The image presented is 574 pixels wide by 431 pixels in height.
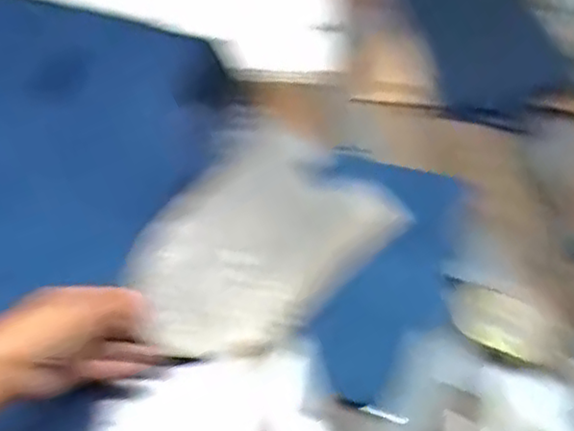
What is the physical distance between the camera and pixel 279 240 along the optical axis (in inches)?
25.03

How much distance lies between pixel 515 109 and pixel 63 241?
52.5 centimetres

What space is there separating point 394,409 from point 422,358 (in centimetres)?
5.4

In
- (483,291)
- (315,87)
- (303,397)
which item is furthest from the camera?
(315,87)

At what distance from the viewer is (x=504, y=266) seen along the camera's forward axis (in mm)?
680

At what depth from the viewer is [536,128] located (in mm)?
813

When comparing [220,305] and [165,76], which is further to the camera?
[165,76]

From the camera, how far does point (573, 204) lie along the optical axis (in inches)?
27.48

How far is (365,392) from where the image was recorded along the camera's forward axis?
0.594 metres

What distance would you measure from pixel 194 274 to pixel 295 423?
154 millimetres

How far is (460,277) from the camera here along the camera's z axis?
2.160 ft

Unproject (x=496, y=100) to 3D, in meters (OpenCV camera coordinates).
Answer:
(0.238, -0.130, 0.809)

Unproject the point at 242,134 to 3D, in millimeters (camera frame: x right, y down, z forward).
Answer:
(-46, -83, 721)

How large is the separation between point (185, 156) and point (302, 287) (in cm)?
19.3

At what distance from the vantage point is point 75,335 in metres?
0.476

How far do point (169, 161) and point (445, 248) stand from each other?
28.7 centimetres

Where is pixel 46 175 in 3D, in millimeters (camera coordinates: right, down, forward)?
(-246, -41, 707)

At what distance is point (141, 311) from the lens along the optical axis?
55.0 cm

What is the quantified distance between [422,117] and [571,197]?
18.4 cm

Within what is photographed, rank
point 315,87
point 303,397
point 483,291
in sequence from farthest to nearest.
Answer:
1. point 315,87
2. point 483,291
3. point 303,397

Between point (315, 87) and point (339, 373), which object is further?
point (315, 87)

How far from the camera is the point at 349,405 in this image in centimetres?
59.2

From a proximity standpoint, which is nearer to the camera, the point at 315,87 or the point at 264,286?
the point at 264,286
